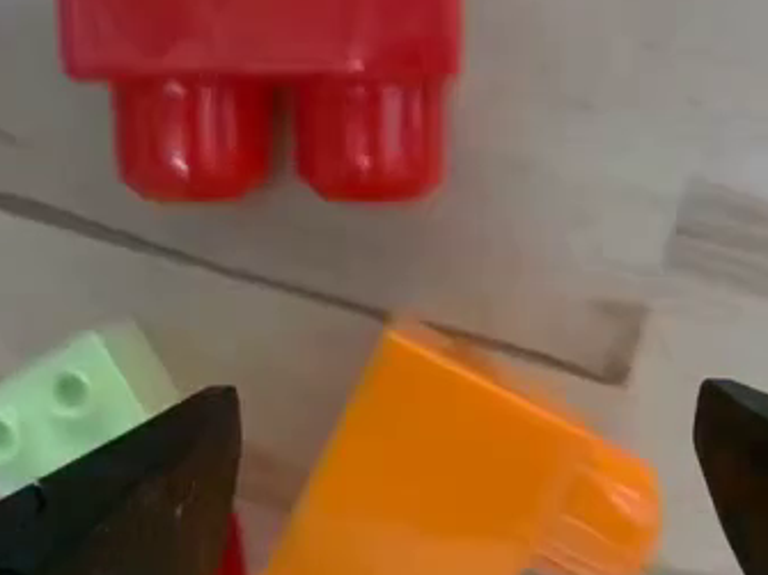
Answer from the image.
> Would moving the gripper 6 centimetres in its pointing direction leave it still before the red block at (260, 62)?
No
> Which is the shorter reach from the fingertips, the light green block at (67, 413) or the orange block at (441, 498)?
The orange block
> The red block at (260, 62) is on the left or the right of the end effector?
Left
